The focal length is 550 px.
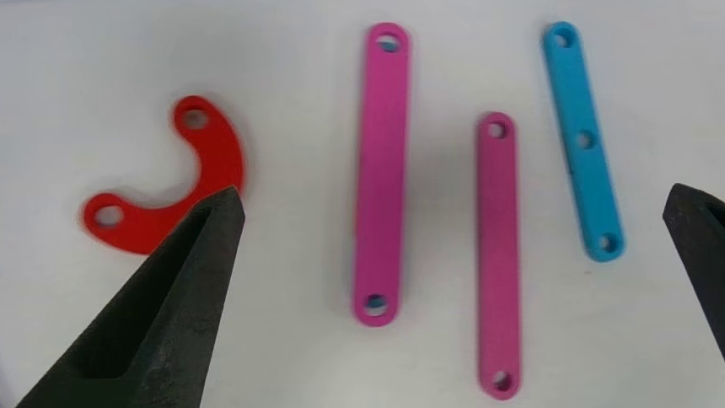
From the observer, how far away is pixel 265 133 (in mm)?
240

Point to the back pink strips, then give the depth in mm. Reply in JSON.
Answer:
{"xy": [496, 252], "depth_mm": 238}

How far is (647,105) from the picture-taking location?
0.890 feet

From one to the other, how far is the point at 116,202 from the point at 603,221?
0.693 feet

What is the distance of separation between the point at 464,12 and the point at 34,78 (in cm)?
18.8

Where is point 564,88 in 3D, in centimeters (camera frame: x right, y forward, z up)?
(9.9, 25.8, 5.6)

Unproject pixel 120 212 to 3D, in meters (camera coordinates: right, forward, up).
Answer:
(-0.094, 0.223, -0.004)

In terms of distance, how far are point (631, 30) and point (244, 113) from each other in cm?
20.4

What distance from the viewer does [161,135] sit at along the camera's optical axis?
233mm

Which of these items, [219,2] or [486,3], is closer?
[219,2]

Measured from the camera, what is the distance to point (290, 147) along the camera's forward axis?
0.787 feet

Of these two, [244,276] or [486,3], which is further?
[486,3]

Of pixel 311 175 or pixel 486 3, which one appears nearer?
pixel 311 175

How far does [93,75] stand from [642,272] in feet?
0.860

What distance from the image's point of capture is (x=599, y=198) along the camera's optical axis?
0.250 metres

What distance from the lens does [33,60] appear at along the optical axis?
0.760 feet

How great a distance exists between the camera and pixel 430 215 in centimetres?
24.3

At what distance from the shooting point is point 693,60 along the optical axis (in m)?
0.281
